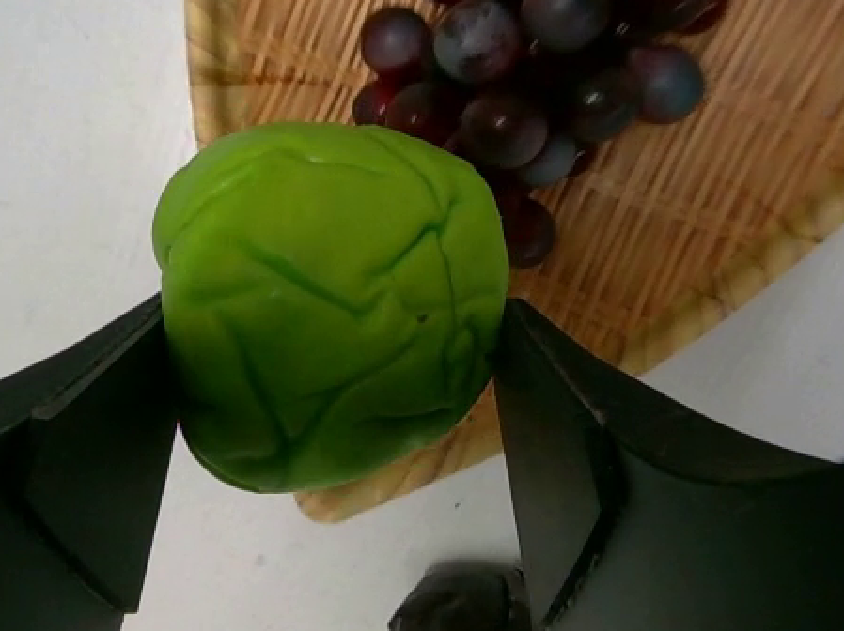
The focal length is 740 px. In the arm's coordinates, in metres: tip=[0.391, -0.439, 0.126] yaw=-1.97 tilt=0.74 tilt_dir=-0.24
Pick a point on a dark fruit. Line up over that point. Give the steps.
Dark fruit: pixel (564, 6)
Spot straight below the gripper: (338, 313)
Gap right in the image ≈ 0.046 m
Gap up in the image ≈ 0.064 m
Image right, in the arm's axes = (cos(yaw), sin(yaw)) = (cos(-1.97), sin(-1.97)) = (-0.389, -0.921)
Image up, in the arm's axes = (-sin(yaw), cos(yaw)) = (0.921, -0.389)
Move = gap right × image right + gap up × image up = 0.046 × (-0.389, -0.921) + 0.064 × (0.921, -0.389) = (0.041, -0.067) m
New position = tip + move = (0.391, -0.439) + (0.041, -0.067) = (0.432, -0.506) m
Length of the move = √(0.041² + (-0.067)²) = 0.079 m
Lined up already (within 0.02 m)? 0.079 ≥ 0.02, so no
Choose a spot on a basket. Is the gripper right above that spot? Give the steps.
Basket: pixel (841, 59)
Spot straight below the gripper: (338, 313)
Gap right in the image ≈ 0.126 m
Gap up in the image ≈ 0.055 m
Image right, in the arm's axes = (cos(yaw), sin(yaw)) = (cos(-1.97), sin(-1.97)) = (-0.389, -0.921)
Image up, in the arm's axes = (-sin(yaw), cos(yaw)) = (0.921, -0.389)
Move = gap right × image right + gap up × image up = 0.126 × (-0.389, -0.921) + 0.055 × (0.921, -0.389) = (0.002, -0.137) m
New position = tip + move = (0.391, -0.439) + (0.002, -0.137) = (0.393, -0.576) m
Length of the move = √(0.002² + (-0.137)²) = 0.137 m
Lined up (within 0.02 m)? 0.137 ≥ 0.02, so no
